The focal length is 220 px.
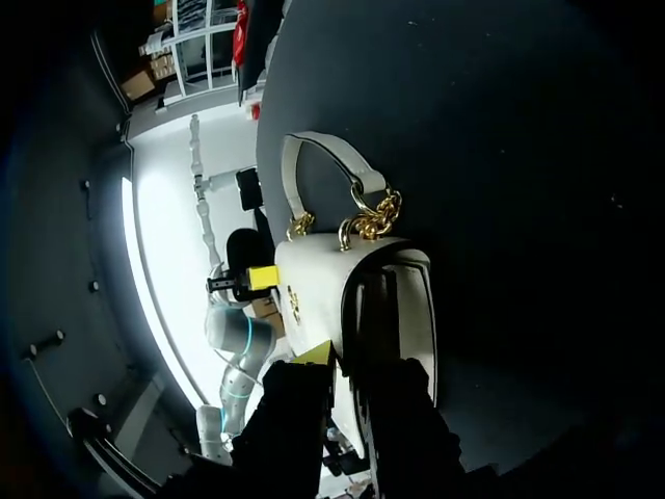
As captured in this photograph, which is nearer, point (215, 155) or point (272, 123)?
point (272, 123)

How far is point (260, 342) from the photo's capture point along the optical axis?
0.45m

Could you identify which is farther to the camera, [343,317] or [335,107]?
[335,107]

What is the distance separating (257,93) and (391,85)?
3.717 feet

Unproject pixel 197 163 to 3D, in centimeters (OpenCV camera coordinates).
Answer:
(-140.5, -90.1, 162.4)

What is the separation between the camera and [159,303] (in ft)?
7.04

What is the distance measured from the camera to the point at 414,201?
0.325 feet

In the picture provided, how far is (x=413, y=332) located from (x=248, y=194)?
1.64 meters

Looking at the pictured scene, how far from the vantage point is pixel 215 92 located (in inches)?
85.29

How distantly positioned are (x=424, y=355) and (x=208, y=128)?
364.7 centimetres

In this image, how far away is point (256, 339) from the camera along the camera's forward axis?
441mm

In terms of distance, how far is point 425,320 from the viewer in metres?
0.10

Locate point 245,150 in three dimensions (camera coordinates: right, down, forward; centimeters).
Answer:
(-142.5, -155.1, 267.3)

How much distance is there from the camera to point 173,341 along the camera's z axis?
7.253 ft

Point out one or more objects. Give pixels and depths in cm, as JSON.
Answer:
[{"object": "bag", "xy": [323, 286], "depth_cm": 11.2}]

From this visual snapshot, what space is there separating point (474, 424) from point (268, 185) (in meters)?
0.52

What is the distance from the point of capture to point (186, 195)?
89.75 inches

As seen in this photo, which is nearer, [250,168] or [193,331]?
[250,168]
